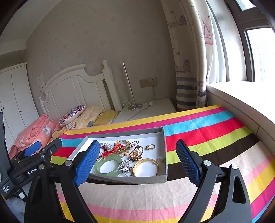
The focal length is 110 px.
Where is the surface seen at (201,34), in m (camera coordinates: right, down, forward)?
(0.297, -0.369, 0.324)

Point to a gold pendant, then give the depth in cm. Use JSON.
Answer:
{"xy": [137, 152], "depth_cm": 26.6}

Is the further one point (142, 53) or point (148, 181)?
point (142, 53)

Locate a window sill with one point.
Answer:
[240,96]

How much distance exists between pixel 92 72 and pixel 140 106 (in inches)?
27.11

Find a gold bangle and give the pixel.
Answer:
(146,168)

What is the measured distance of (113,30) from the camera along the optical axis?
2.829ft

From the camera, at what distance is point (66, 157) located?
31.2 centimetres

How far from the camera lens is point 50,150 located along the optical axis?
0.388 feet

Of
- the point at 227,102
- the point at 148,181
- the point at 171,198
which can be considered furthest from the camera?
the point at 227,102

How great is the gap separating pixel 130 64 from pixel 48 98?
1.44 meters

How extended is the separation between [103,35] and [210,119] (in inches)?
49.13

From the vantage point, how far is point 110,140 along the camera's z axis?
36.1 cm

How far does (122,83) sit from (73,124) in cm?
66.0

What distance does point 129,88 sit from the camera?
3.401 feet

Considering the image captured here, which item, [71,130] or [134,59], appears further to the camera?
[134,59]

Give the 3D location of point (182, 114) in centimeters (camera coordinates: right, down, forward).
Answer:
(18.1, 0.7, 40.7)

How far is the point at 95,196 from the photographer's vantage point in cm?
16.6

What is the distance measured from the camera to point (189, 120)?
0.36 meters

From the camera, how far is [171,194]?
0.485 ft

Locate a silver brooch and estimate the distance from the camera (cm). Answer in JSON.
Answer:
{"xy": [126, 166], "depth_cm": 22.7}

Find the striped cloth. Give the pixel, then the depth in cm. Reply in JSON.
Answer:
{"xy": [206, 130], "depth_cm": 27.7}

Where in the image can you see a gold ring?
(150, 146)
